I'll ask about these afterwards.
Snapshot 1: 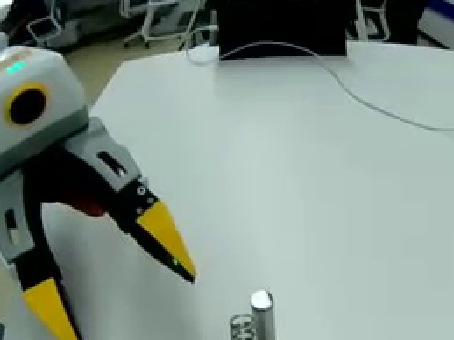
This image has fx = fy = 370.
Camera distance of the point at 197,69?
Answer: approx. 631mm
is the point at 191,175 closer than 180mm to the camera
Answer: no
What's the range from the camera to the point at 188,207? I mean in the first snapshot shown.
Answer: approx. 332mm
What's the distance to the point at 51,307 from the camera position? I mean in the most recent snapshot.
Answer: approx. 171mm
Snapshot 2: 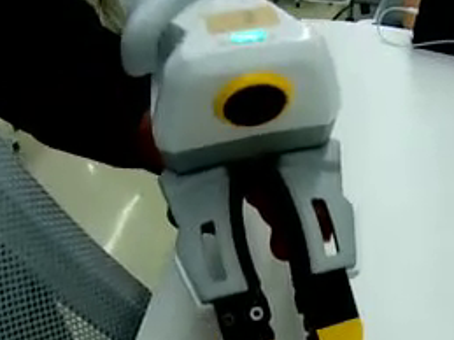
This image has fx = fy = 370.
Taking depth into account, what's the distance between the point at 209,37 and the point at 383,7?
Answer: approx. 1305mm
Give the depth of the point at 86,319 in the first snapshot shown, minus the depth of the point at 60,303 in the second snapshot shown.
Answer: 40mm
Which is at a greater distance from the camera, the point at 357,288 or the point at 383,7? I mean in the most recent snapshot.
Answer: the point at 383,7
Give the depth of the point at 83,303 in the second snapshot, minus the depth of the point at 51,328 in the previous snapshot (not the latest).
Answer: 52mm
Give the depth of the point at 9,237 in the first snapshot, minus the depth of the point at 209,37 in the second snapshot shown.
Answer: 70mm
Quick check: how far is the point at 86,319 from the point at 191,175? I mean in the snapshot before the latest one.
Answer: approx. 174mm
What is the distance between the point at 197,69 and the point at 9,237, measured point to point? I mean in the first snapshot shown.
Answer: approx. 491mm
